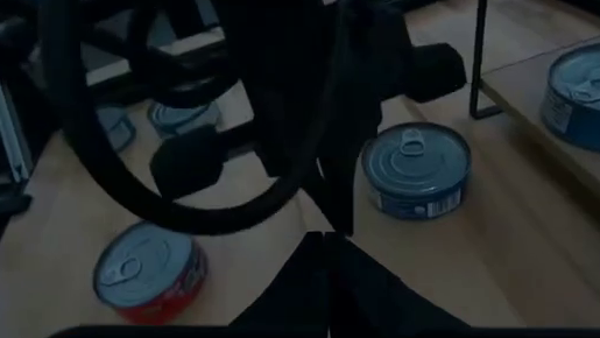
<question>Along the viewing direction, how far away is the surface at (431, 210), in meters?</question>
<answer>It's about 0.294 m away.</answer>
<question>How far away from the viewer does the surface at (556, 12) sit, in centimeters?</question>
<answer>About 47.7 cm.</answer>
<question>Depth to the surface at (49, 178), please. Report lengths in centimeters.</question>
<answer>Roughly 47.5 cm from the viewpoint.</answer>
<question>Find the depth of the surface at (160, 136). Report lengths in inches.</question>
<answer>18.1 in from the camera.</answer>
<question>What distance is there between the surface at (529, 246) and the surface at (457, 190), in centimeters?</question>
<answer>Roughly 6.1 cm in a straight line.</answer>
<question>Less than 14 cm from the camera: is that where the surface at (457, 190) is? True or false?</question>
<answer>False.</answer>
